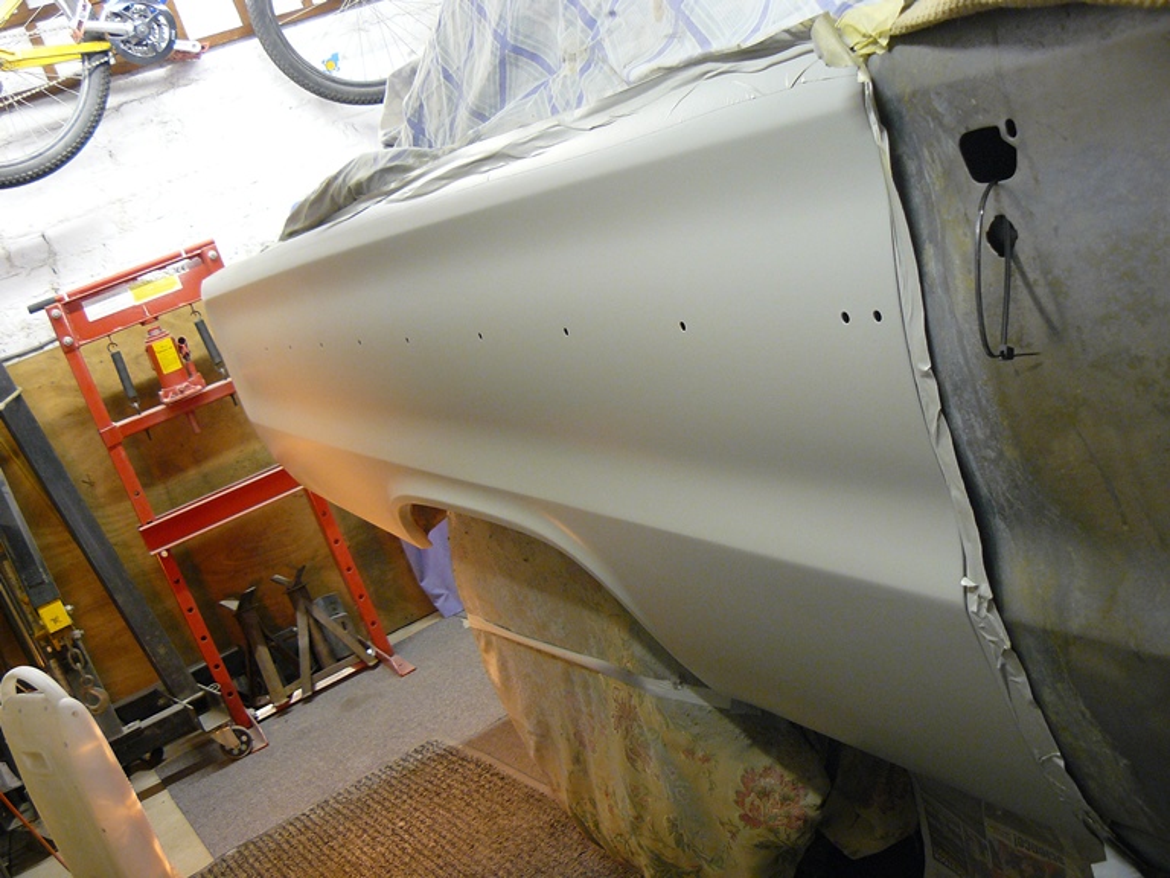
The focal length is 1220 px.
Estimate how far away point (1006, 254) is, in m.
0.74
